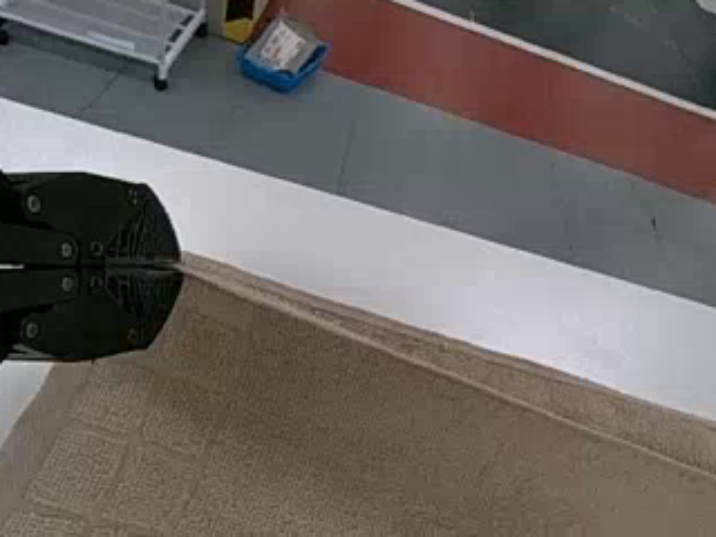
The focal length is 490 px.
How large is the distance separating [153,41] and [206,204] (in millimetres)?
1558

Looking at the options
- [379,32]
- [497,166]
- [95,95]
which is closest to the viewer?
[95,95]

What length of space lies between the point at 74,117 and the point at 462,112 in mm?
1435

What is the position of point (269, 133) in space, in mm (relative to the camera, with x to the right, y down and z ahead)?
(-296, -451, 1602)

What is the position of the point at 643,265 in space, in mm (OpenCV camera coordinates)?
(1021, -13, 1760)

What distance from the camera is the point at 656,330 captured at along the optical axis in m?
0.36

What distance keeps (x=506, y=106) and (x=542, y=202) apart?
23.63 inches

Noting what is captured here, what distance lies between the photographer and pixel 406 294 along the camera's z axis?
12.50 inches

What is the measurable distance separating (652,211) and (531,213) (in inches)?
24.58

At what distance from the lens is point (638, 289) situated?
38.6 cm

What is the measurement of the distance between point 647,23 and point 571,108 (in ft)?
5.88

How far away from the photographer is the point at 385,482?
0.24m

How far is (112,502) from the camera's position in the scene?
0.20 m

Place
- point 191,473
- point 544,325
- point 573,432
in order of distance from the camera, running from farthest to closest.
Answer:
point 544,325
point 573,432
point 191,473

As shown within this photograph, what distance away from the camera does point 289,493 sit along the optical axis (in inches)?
8.89

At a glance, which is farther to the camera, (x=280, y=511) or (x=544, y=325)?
(x=544, y=325)

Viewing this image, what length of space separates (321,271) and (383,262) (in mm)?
46

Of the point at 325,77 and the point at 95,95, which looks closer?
the point at 95,95

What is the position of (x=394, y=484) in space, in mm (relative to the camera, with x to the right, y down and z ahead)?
(18, 108, 242)

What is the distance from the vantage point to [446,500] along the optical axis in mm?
245

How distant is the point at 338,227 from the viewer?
0.34 metres

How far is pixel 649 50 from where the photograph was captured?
3.15m

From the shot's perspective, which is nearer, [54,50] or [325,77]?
[54,50]
